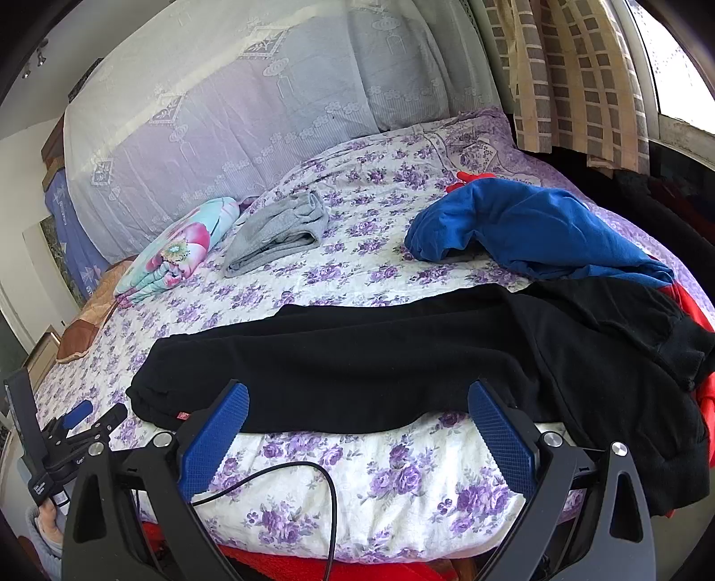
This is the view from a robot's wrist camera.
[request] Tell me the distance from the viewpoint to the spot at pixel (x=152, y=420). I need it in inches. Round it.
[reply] 11 inches
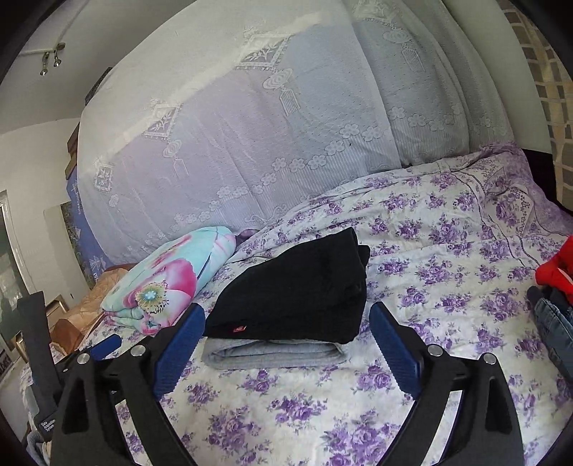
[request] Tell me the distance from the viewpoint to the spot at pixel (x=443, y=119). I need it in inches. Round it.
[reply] 16 inches
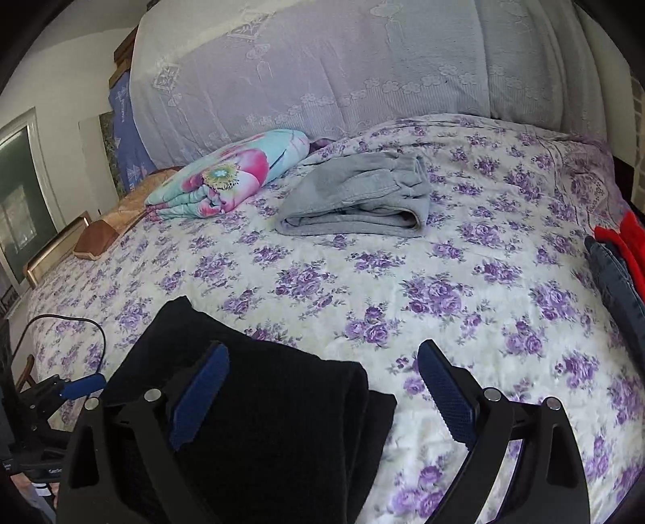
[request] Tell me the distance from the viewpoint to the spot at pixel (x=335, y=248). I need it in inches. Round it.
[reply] 14 inches
